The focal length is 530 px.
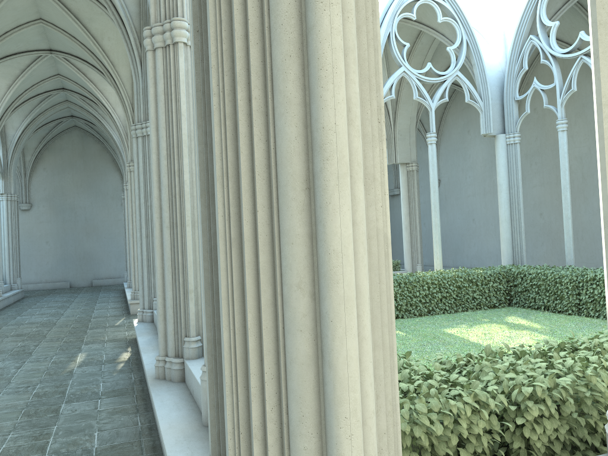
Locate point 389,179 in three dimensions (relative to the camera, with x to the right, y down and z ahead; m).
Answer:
(4.28, -2.46, 26.45)

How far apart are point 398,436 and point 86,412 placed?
4.57m

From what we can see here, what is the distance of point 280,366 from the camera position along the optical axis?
1.84m

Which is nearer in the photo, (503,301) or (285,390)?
(285,390)

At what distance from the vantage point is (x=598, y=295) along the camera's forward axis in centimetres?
928

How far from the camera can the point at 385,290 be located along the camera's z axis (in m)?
2.05

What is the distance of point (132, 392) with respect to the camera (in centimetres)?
632

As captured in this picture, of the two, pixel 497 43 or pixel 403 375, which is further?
pixel 497 43

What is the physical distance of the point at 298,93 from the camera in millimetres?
1816

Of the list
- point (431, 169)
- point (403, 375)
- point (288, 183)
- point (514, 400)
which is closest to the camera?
point (288, 183)

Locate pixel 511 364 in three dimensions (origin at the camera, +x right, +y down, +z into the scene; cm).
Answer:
(128, 85, 325)

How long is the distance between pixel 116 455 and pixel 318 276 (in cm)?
355

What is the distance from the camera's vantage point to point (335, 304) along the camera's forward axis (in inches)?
68.6

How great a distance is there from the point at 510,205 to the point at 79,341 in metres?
10.0

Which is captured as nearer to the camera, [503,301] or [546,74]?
[503,301]

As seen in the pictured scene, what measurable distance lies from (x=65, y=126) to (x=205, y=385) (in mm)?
24101

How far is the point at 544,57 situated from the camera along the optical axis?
11.8m

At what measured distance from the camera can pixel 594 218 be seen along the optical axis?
15.5 meters

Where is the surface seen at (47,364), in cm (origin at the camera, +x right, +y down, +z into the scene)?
(-396, 211, 812)

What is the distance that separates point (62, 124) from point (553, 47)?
2055 cm

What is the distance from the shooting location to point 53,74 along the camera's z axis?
17.8 m

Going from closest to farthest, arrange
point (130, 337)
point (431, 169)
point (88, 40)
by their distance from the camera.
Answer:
point (130, 337), point (431, 169), point (88, 40)

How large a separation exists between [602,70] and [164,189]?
163 inches
